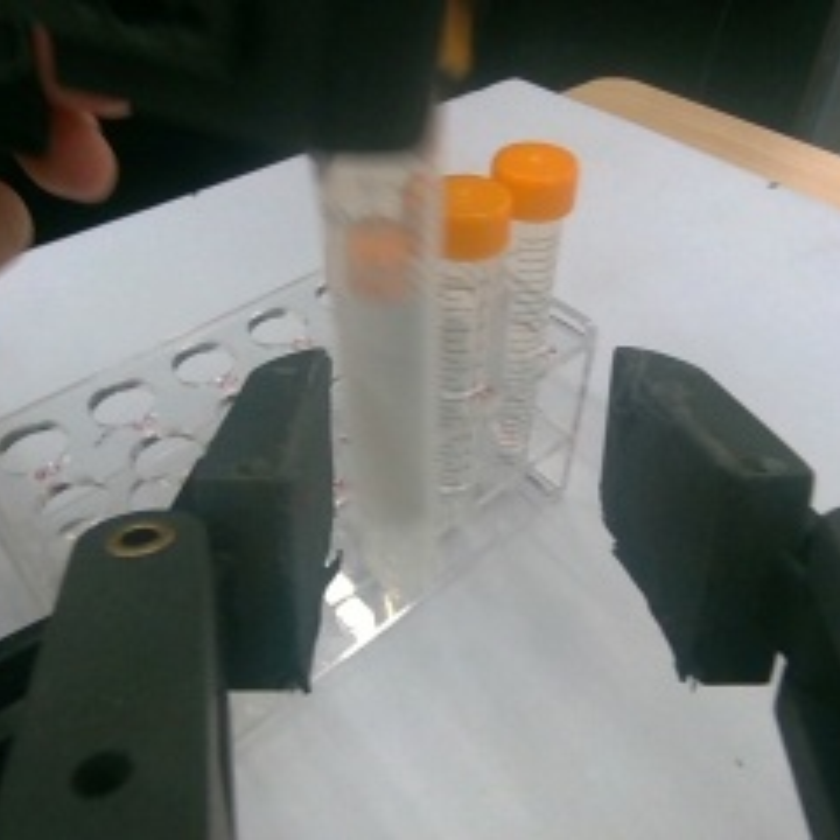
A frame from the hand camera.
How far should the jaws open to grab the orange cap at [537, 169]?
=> Looks like 1.6 cm.
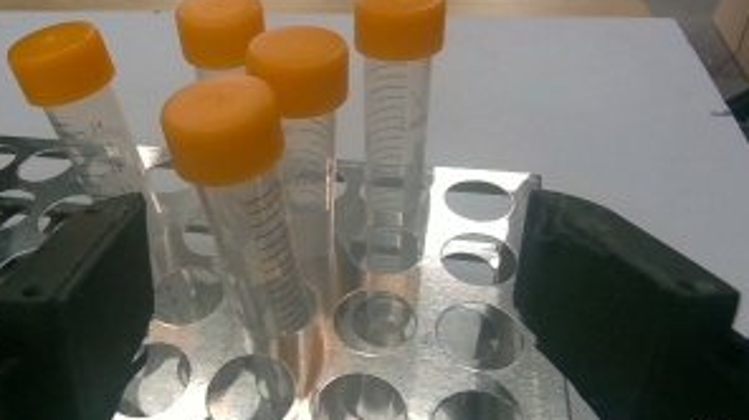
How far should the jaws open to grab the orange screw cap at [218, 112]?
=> Looks like 2.0 cm.
